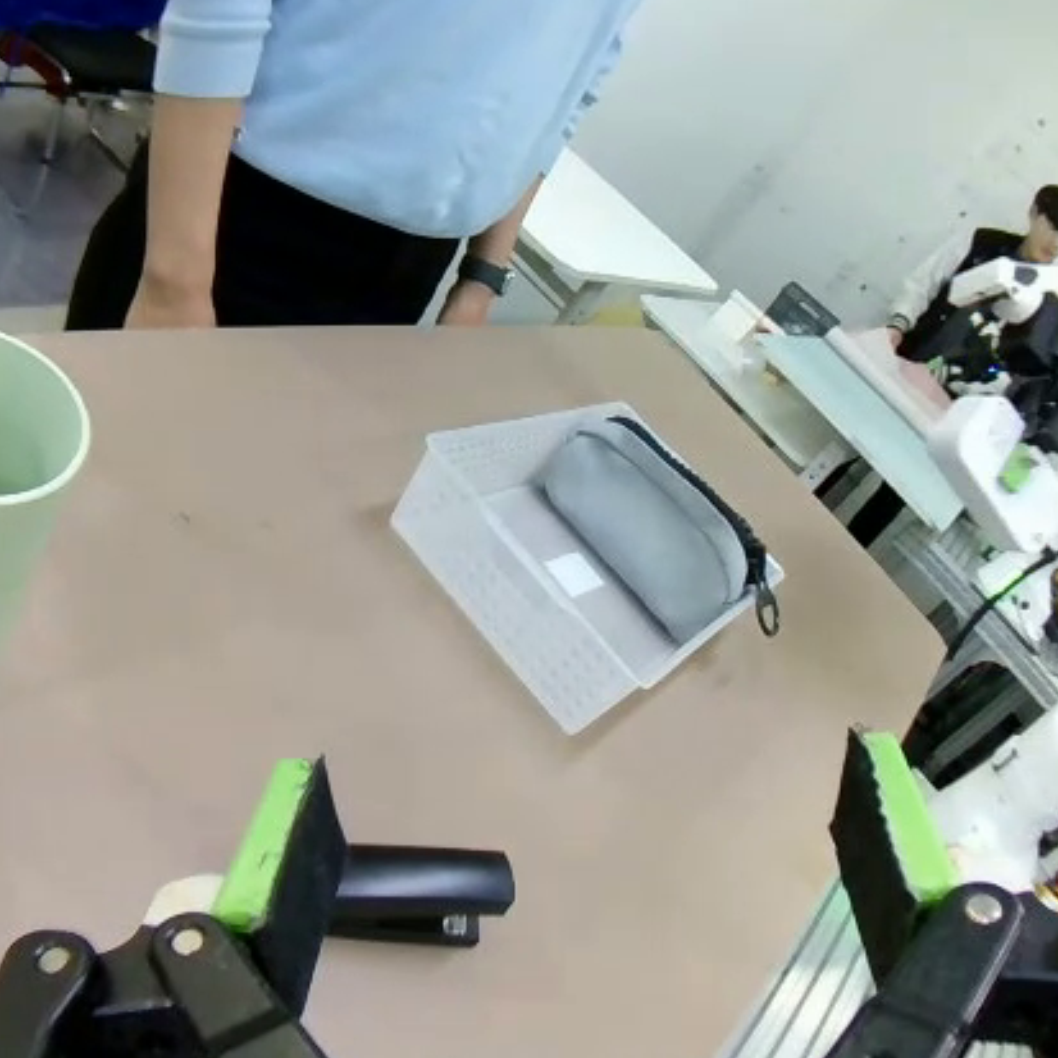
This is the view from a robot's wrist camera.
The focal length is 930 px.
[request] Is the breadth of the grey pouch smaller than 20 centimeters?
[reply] yes
